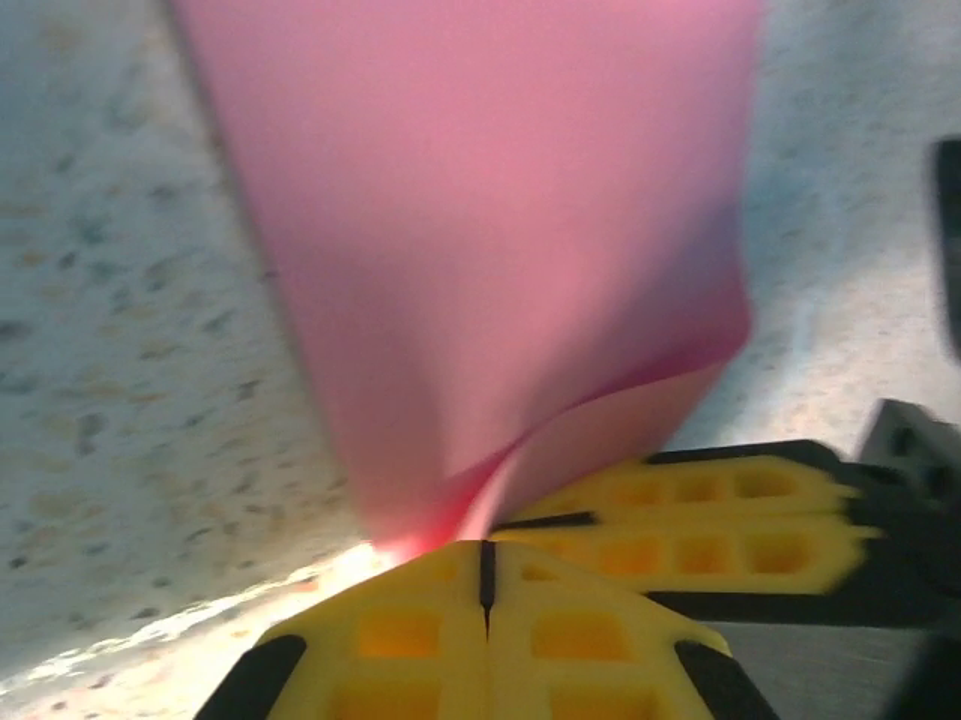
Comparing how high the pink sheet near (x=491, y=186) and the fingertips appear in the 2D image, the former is higher.
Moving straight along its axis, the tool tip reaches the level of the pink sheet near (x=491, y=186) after 1.7 cm.
